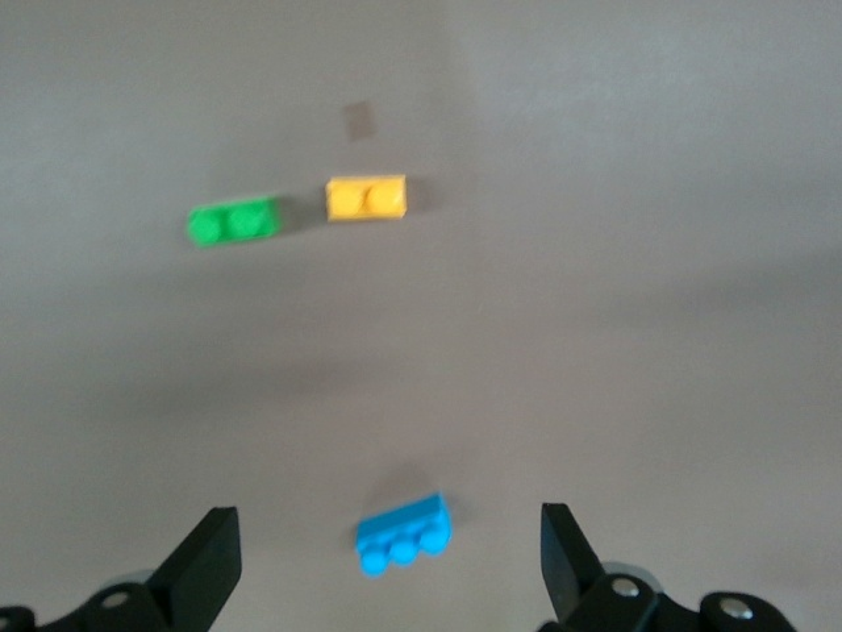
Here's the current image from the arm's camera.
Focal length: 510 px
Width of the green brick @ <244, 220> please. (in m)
0.03

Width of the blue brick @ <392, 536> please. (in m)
0.05

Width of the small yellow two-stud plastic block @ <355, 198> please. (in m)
0.03

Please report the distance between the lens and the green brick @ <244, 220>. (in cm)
40

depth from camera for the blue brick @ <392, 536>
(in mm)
508

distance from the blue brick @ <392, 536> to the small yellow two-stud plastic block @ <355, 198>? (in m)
0.33

